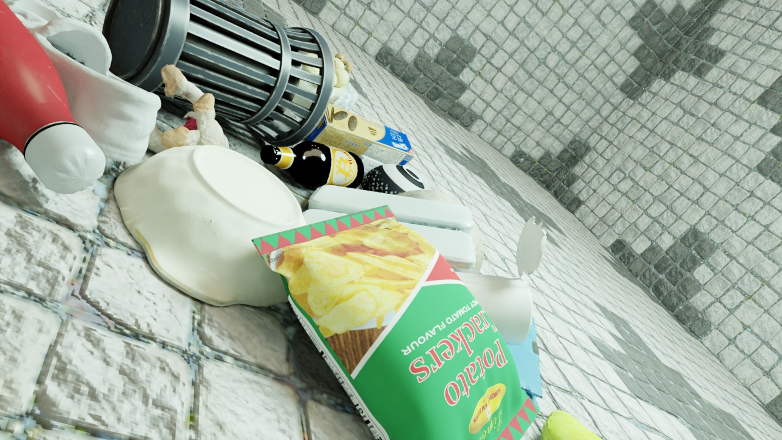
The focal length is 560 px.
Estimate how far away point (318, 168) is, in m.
0.718
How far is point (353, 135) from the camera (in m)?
0.951
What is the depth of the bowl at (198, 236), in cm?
50.7
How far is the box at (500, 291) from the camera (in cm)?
62.5
